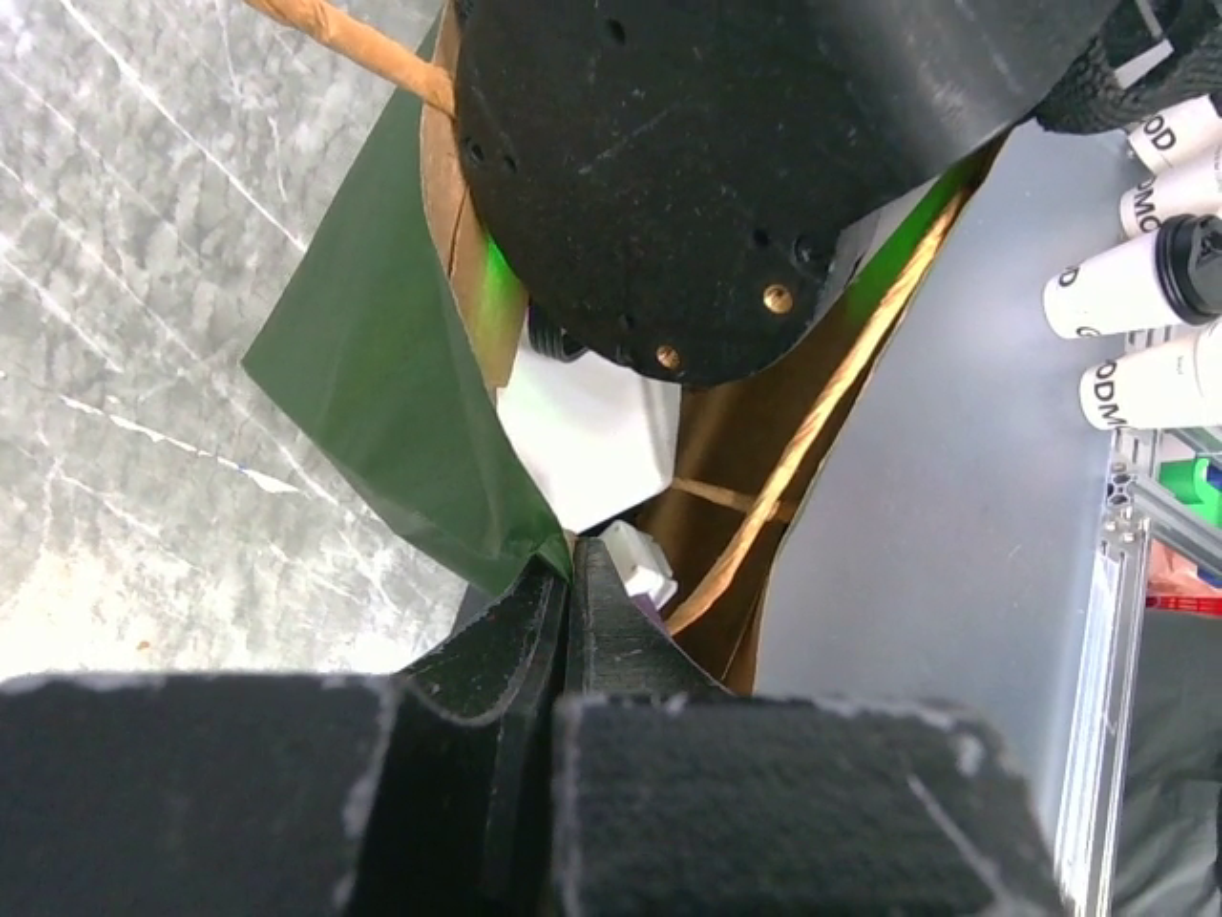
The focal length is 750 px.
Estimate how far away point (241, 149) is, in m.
0.385
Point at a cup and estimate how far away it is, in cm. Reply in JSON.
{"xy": [1165, 386], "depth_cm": 62.9}
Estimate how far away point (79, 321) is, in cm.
34.5
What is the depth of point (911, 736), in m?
0.033
